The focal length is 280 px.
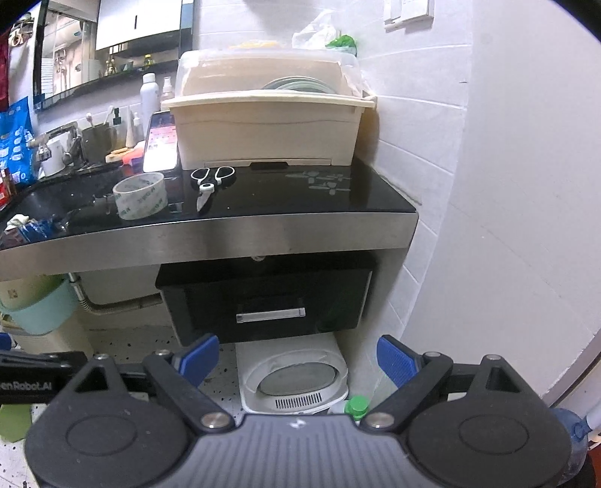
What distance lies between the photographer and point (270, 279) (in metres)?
0.549

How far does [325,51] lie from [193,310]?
0.664m

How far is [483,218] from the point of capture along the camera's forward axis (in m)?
0.290

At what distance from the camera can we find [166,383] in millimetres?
68

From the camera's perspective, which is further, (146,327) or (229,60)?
(146,327)

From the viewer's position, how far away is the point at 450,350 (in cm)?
37.1

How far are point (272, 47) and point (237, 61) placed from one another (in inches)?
4.63

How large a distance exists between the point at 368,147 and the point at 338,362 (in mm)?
559

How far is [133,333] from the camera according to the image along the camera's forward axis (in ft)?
3.557

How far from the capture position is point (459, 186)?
0.326m

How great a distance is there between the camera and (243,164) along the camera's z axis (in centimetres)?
53.7

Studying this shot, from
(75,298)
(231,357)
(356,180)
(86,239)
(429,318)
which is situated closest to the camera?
(86,239)

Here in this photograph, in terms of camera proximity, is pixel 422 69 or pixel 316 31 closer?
pixel 422 69

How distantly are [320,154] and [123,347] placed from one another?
1108 mm

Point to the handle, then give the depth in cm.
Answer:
(271, 315), 56.8 cm

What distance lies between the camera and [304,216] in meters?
0.394

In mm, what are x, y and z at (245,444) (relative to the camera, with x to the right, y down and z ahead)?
(-11, 35, 48)

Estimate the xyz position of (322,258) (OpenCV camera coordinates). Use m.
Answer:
(0.045, -0.026, 0.600)
